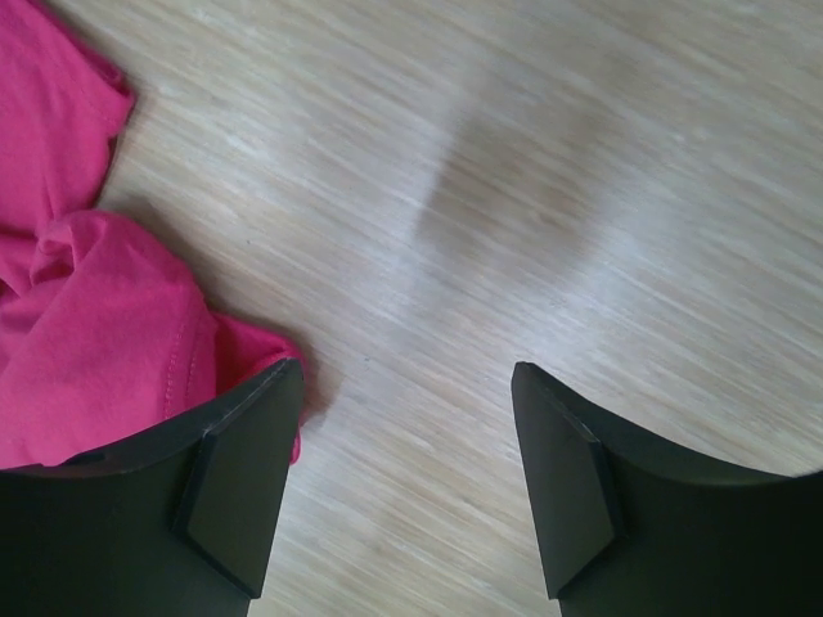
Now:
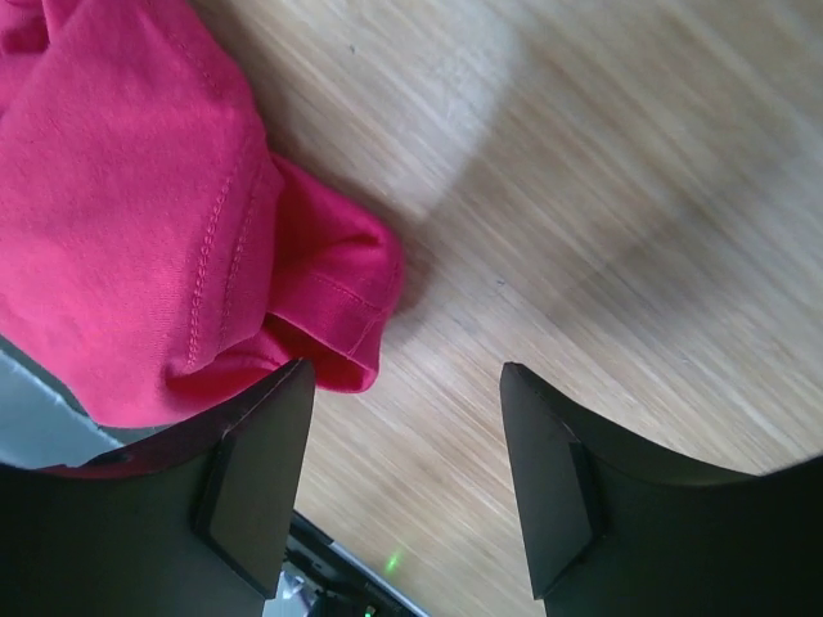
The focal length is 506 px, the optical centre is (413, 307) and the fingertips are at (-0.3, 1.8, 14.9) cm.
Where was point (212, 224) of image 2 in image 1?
[175, 352]
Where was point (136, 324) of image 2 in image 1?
[125, 429]
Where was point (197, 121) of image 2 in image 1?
[161, 294]
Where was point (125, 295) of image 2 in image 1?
[117, 411]
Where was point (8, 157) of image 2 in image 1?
[44, 335]
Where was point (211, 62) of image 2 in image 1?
[168, 263]
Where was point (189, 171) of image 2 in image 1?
[158, 323]
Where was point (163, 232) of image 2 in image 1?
[143, 363]
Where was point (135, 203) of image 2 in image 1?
[125, 349]
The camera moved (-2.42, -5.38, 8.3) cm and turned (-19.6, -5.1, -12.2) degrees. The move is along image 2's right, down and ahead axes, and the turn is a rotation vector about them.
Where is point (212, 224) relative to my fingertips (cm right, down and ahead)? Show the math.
Match in image 1: (175, 352)
Lens distortion: small
Corrected for the turn = (175, 352) rotated by (19.6, 5.1, 12.2) degrees = (233, 131)
Parallax in y = 131 - 224 = -93 px
Pixels from centre = 131 - 307 = -176 px
Depth = (focal length * move down - pixels from centre * move ahead) / parallax = (506 * (-5.38) - (-176) * 8.3) / (-93) = (-2722.28 - (-1460.8)) / (-93) = -1261.48 / (-93) = 13.6 cm
Right of the camera = (x - centre x) * depth / focal length = (212 - 413) * 13.6 / 506 = -5.4 cm
Down from the camera = (y - centre y) * depth / focal length = (224 - 307) * 13.6 / 506 = -2.2 cm
Offset = (right, down, depth) - fingertips = (-5.4, -2.2, 13.6) - (-0.3, 1.8, 14.9) = (-5.1, -4.0, -1.3) cm
Between the fingers? no
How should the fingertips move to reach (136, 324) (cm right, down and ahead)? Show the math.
Match in image 1: (125, 429)
Lens distortion: small
Corrected for the turn = (125, 429) rotated by (19.6, 5.1, 12.2) degrees = (183, 197)
Parallax in y = 197 - 324 = -127 px
Pixels from centre = 197 - 307 = -110 px
Depth = (focal length * move down - pixels from centre * move ahead) / parallax = (506 * (-5.38) - (-110) * 8.3) / (-127) = (-2722.28 - (-913)) / (-127) = -1809.28 / (-127) = 14.2 cm
Right of the camera = (x - centre x) * depth / focal length = (136 - 413) * 14.2 / 506 = -7.8 cm
Down from the camera = (y - centre y) * depth / focal length = (324 - 307) * 14.2 / 506 = 0.5 cm
Offset = (right, down, depth) - fingertips = (-7.8, 0.5, 14.2) - (-0.3, 1.8, 14.9) = (-7.5, -1.3, -0.7) cm
Between the fingers? no
